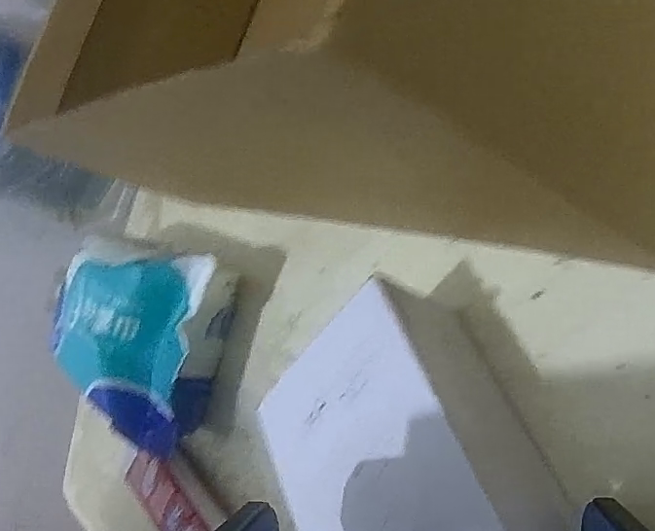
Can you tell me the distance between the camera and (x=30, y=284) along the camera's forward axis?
4.240 ft

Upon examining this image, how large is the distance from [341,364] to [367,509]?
38 mm

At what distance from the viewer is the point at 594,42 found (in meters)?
0.136

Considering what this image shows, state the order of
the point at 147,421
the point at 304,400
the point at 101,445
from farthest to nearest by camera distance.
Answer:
the point at 101,445, the point at 147,421, the point at 304,400

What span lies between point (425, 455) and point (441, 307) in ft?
0.237

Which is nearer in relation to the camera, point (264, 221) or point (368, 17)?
point (368, 17)

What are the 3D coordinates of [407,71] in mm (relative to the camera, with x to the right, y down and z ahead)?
(12, -31, 113)

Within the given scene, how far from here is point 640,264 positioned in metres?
0.171

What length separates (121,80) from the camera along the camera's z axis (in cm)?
38.3

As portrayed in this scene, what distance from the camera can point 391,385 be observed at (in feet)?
0.539

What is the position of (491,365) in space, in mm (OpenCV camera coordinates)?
(49, 30, 210)

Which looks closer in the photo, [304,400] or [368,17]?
[368,17]

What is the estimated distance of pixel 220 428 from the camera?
0.311m

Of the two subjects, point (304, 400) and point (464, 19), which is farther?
point (304, 400)

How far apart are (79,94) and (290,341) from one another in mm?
192

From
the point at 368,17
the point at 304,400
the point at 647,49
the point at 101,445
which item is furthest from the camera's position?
the point at 101,445

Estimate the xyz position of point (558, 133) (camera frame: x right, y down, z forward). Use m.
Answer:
(0.044, -0.026, 0.133)

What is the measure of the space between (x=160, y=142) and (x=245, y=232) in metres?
0.117

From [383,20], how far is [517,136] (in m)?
0.035

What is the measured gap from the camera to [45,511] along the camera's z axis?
1.348m

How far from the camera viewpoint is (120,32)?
1.228 feet

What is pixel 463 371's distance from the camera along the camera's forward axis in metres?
0.176

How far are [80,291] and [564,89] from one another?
10.18 inches
